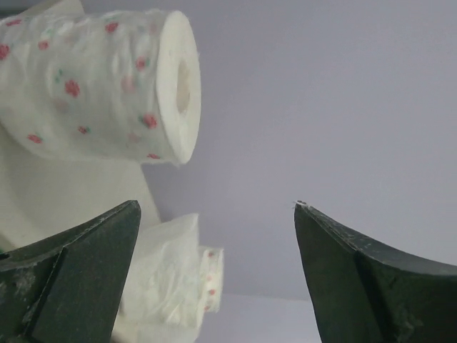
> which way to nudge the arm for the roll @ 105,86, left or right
I'd say left.
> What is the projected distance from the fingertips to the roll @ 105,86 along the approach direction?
That'd be 61mm.
